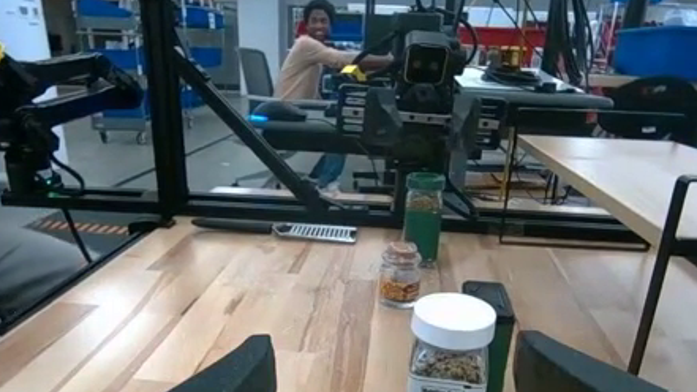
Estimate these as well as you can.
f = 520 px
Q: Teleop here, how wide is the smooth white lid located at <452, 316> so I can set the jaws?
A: 0.042 metres.
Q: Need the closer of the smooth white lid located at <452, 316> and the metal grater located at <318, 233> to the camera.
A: The smooth white lid.
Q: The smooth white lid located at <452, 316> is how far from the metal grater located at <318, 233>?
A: 0.464 metres.
